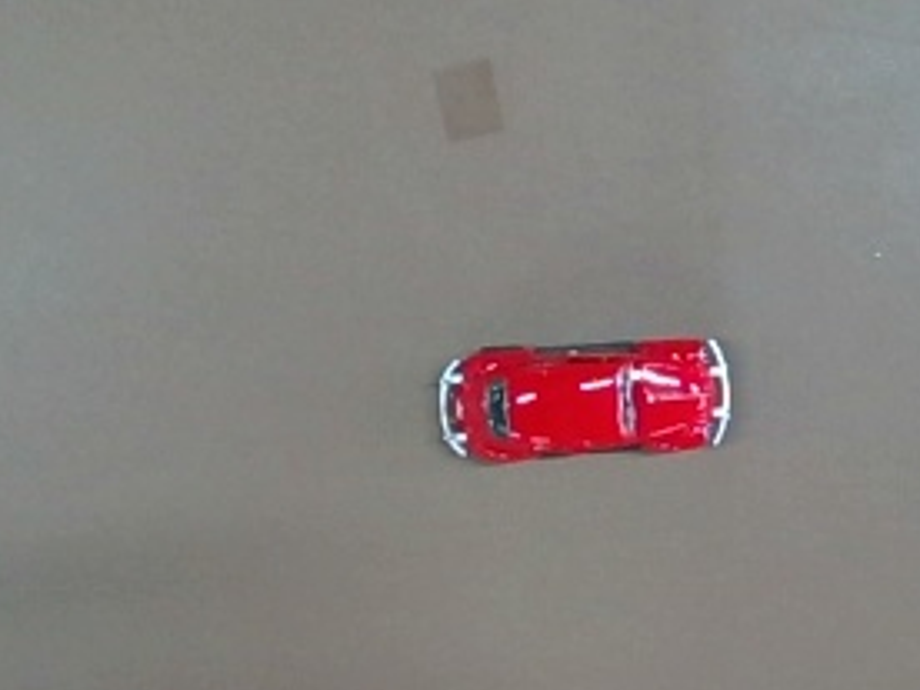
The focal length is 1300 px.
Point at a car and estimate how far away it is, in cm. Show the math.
Location: (511, 401)
Endpoints: (438, 408), (727, 393)
Size in pixels = sqrt((727 - 438)**2 + (408 - 393)**2) = 289 px
Real size ~ 11.8 cm
Distance from the camera = focal length * real size / size in pixels = 1300 * 11.8 / 289 = 53.1 cm
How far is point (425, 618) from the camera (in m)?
0.554
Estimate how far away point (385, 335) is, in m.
0.535
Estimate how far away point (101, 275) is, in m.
0.534
